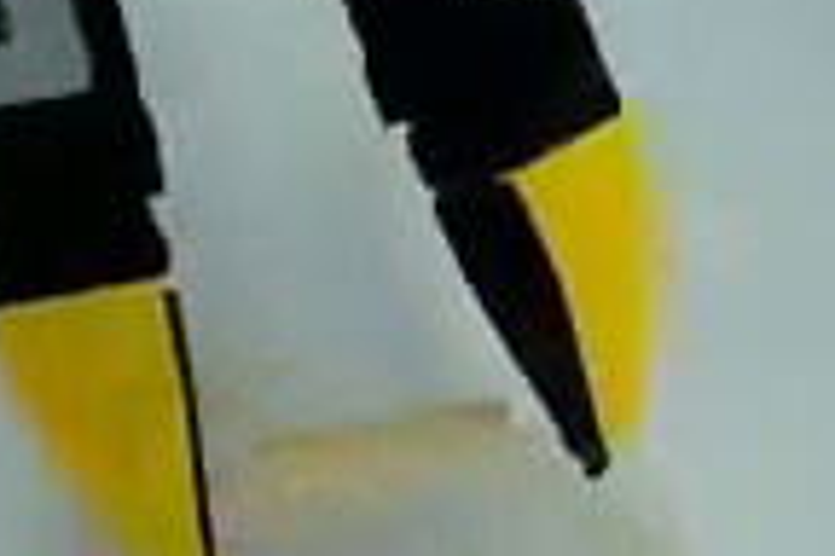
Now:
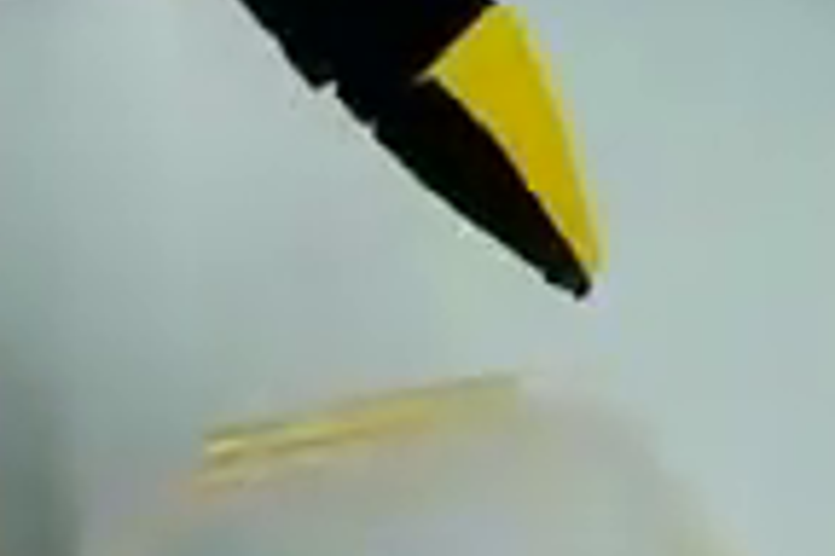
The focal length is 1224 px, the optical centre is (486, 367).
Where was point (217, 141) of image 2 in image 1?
[249, 73]
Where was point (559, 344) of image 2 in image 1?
hidden
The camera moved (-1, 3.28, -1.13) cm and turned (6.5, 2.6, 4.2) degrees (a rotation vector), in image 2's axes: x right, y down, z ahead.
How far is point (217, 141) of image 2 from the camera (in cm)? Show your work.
In image 1: (249, 73)
Lens distortion: too large to triangulate
Depth by eye ≈ 43.0 cm
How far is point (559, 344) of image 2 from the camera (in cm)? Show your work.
In image 1: hidden, so can't triangulate
Depth by eye ≈ 35.3 cm
